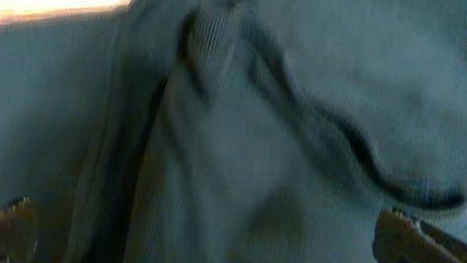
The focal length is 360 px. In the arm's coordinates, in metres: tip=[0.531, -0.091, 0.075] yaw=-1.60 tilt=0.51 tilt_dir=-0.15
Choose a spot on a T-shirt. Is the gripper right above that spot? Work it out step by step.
T-shirt: pixel (312, 88)
Where the gripper would land: (194, 172)
Error right in the image: about 0.058 m
Error up in the image: about 0.042 m
Image right, in the arm's axes = (cos(yaw), sin(yaw)) = (cos(-1.60), sin(-1.60)) = (-0.029, -1.000)
Image up, in the arm's axes = (-sin(yaw), cos(yaw)) = (1.000, -0.029)
Move = error right * image right + error up * image up = 0.058 * (-0.029, -1.000) + 0.042 * (1.000, -0.029) = (0.040, -0.059) m
Target = tip + move = (0.531, -0.091) + (0.040, -0.059) = (0.571, -0.150) m
Distance to move = sqrt(0.040^2 + (-0.059)^2) = 0.071 m
Lined up (within 0.02 m)? 0.071 >= 0.02, so no
